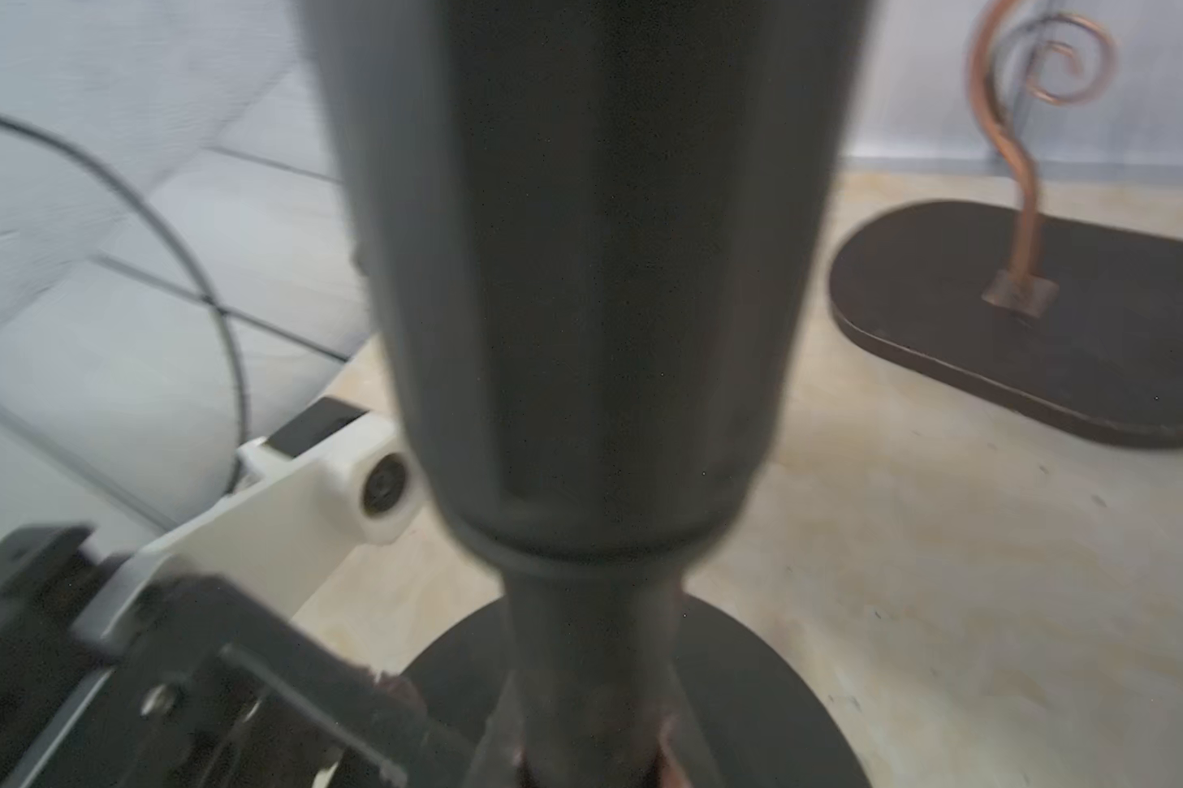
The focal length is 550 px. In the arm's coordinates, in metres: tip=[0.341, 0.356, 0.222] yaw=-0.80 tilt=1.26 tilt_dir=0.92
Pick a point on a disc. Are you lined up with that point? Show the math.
Disc: at (1164, 350)
Spot straight below the gripper: below the picture
Gap right in the picture ≈ 0.211 m
Gap up in the picture ≈ 0.157 m
Picture right, in the arm's axes = (cos(yaw), sin(yaw)) = (cos(-0.80), sin(-0.80)) = (0.697, -0.717)
Picture up, in the arm's axes = (-sin(yaw), cos(yaw)) = (0.717, 0.697)
Move = gap right * picture right + gap up * picture up = 0.211 * (0.697, -0.717) + 0.157 * (0.717, 0.697) = (0.260, -0.042) m
Goal = tip + move = (0.341, 0.356) + (0.260, -0.042) = (0.601, 0.314) m
Distance to move = sqrt(0.260^2 + (-0.042)^2) = 0.263 m
Lined up (within 0.02 m)? 0.263 >= 0.02, so no
